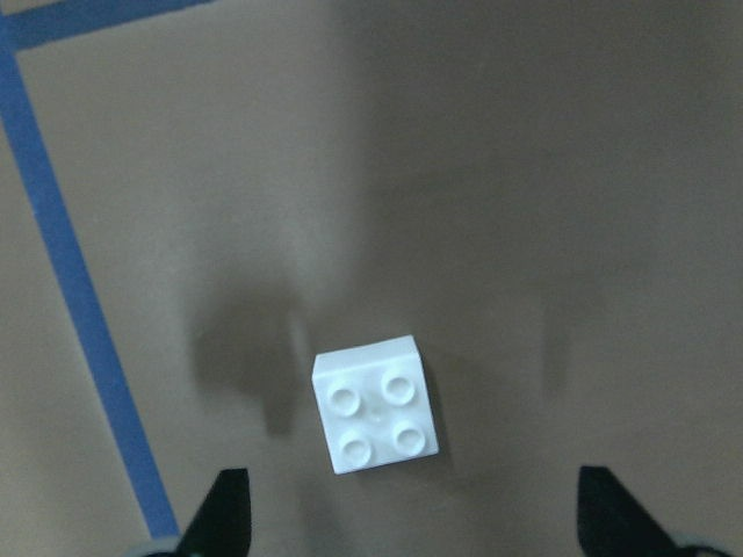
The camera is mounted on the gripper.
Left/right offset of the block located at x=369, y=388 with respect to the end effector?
Should be 1.4 cm to the left.
